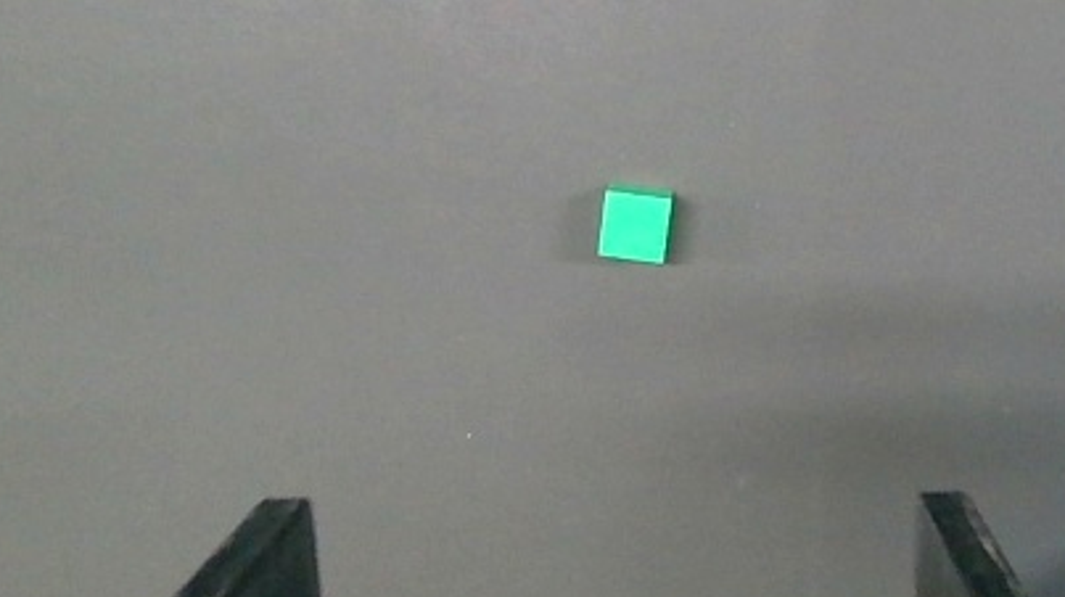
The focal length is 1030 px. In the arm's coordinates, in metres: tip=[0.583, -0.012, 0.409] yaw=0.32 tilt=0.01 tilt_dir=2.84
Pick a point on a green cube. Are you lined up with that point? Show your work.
Green cube: pixel (635, 225)
Spot straight below the gripper: (675, 229)
Error right in the image ≈ -0.021 m
Error up in the image ≈ 0.004 m
Image right, in the arm's axes = (cos(yaw), sin(yaw)) = (cos(0.32), sin(0.32)) = (0.949, 0.315)
Image up, in the arm's axes = (-sin(yaw), cos(yaw)) = (-0.315, 0.949)
Move = error right * image right + error up * image up = -0.021 * (0.949, 0.315) + 0.004 * (-0.315, 0.949) = (-0.021, -0.003) m
New position = tip + move = (0.583, -0.012) + (-0.021, -0.003) = (0.562, -0.015) m
Length of the move = sqrt((-0.021)^2 + (-0.003)^2) = 0.021 m
Lined up (within 0.02 m)? 0.021 >= 0.02, so no
